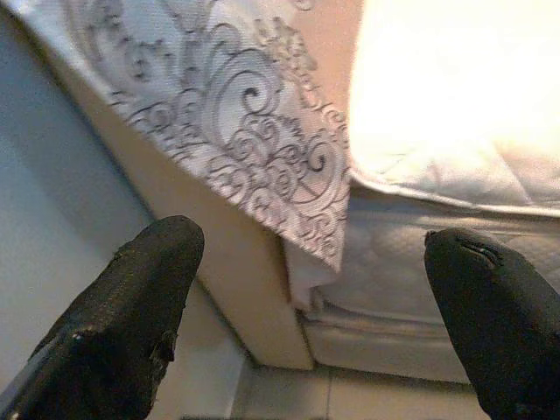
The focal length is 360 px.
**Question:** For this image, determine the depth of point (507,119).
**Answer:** ~0.384 m

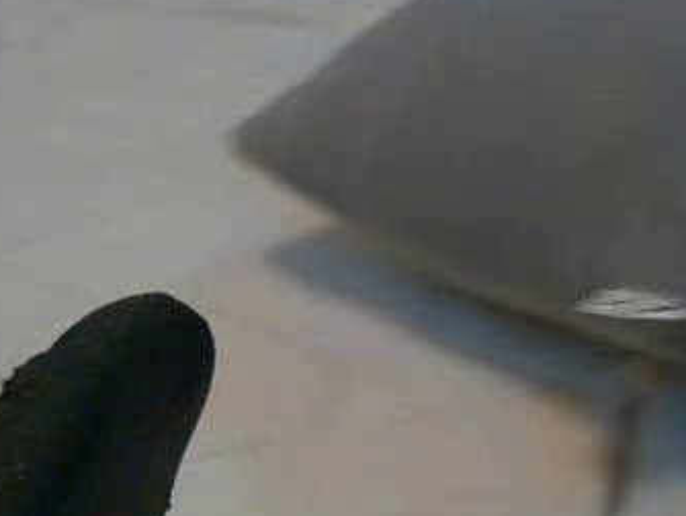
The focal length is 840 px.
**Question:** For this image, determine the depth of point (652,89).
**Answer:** ~0.241 m

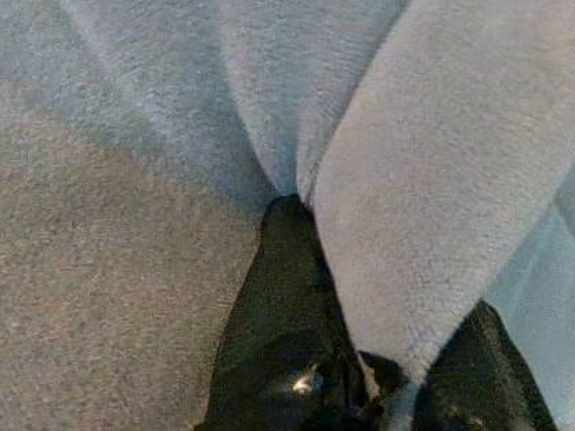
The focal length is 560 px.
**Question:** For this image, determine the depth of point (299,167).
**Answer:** ~0.085 m

